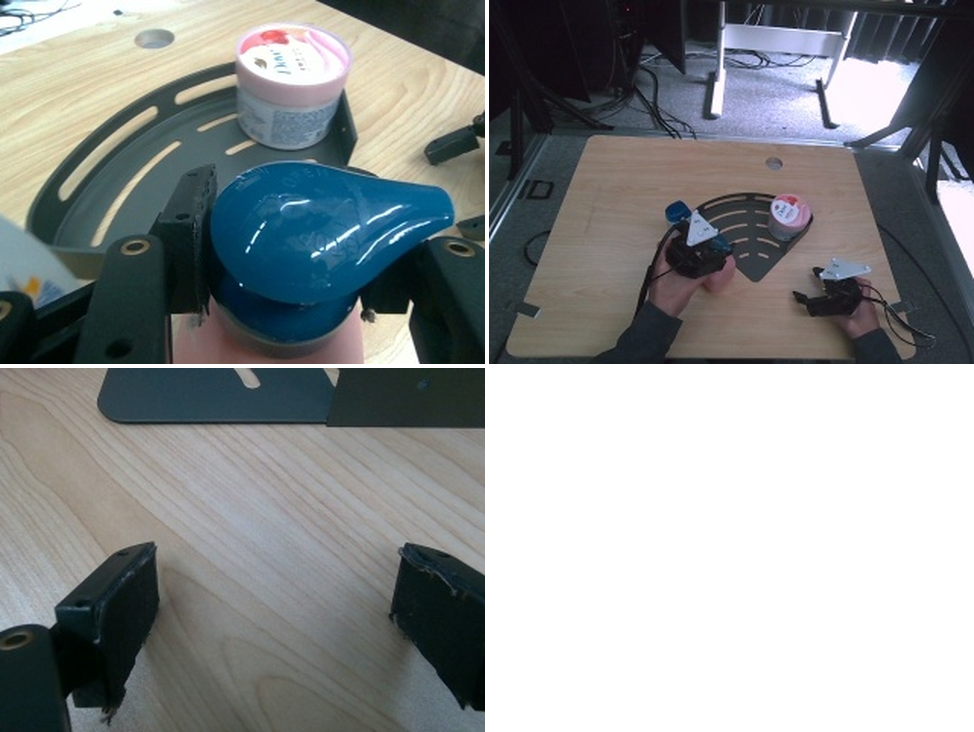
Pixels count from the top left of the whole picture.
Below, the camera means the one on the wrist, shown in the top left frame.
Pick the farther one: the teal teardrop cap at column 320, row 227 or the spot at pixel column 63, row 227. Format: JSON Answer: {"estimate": "spot at pixel column 63, row 227"}
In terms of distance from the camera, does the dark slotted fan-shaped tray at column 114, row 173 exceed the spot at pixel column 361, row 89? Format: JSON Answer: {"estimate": false}
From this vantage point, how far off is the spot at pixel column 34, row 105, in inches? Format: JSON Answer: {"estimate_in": 13.1}
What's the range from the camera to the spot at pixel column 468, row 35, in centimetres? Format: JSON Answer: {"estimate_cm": 104.9}
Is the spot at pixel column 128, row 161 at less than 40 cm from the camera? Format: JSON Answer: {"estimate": true}
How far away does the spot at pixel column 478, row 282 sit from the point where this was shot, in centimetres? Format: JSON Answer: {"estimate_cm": 6.0}
